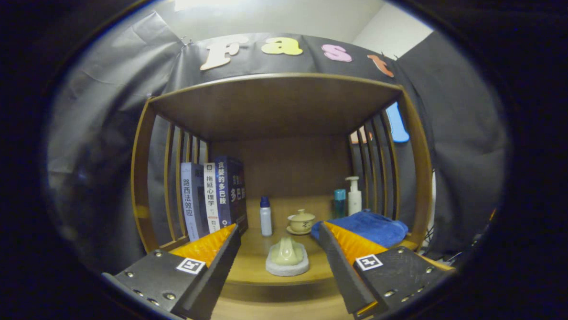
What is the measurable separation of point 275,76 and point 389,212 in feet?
1.47

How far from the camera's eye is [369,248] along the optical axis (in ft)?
0.27

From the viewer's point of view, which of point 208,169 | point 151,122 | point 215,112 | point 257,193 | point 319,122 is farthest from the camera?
point 257,193

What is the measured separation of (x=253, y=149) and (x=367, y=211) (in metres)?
0.45

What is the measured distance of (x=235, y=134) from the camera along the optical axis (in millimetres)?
507

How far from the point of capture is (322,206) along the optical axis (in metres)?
0.53

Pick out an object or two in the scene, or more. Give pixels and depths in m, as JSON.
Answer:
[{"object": "green pitcher", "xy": [287, 252], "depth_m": 0.223}, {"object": "countertop", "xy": [252, 270], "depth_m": 0.212}]

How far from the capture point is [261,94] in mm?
294

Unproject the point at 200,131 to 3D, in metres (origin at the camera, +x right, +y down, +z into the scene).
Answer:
(-0.262, -0.107, 0.436)

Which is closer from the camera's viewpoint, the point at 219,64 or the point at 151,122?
the point at 151,122

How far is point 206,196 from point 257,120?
0.898 ft

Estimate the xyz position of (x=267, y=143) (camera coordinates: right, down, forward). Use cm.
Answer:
(-6.1, -7.1, 57.4)

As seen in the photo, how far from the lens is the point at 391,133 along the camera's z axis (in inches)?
13.10

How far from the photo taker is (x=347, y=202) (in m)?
0.52

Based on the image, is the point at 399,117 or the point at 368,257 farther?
the point at 399,117

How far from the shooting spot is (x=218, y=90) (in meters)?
0.26

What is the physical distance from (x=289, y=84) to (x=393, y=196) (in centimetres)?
37.9

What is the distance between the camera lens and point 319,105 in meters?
0.35
